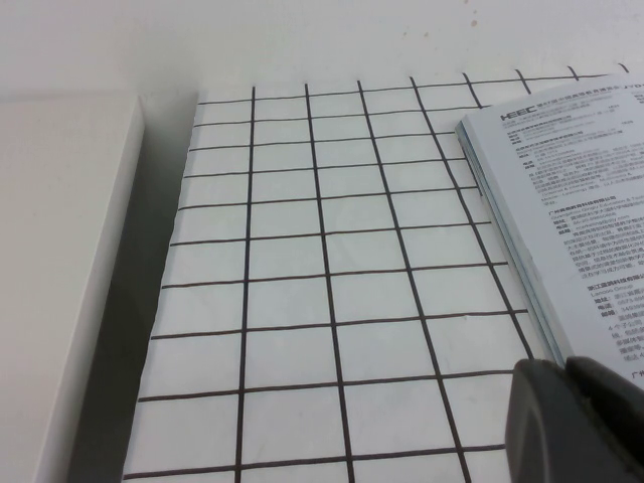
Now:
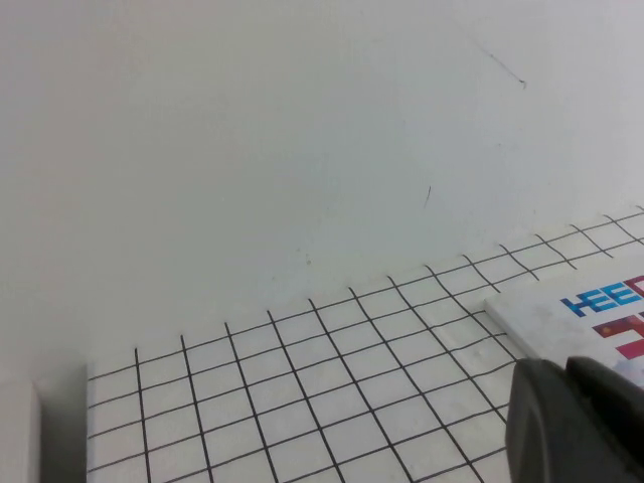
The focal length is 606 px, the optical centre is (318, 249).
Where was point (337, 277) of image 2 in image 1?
[501, 50]
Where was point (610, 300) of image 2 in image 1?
out of view
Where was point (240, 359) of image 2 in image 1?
[368, 114]
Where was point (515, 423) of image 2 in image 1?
on the gripper
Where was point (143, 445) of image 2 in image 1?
[245, 166]
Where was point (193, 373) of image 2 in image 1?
[311, 117]
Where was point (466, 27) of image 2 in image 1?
out of view
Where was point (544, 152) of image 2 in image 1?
out of view
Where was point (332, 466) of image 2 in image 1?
[463, 223]
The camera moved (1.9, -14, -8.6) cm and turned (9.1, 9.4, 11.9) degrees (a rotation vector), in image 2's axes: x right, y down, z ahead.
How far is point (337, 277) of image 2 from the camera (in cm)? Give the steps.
Same point in image 1: (501, 50)
Lens distortion: small
With the camera's turn undone = (501, 50) rotated by (-9.1, -9.4, -11.9) degrees = (360, 135)
Shift in y = 135 - 277 = -142 px
Pixels from centre = 135 - 249 = -114 px
Depth = (focal length * move down - pixels from centre * move ahead) / shift = (606 * (-14) - (-114) * (-8.6)) / (-142) = (-8484 - 980.4) / (-142) = -9464.4 / (-142) = 66.7 cm
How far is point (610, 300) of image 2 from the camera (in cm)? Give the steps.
Same point in image 1: out of view, so can't triangulate
Estimated depth ≈ 64.6 cm
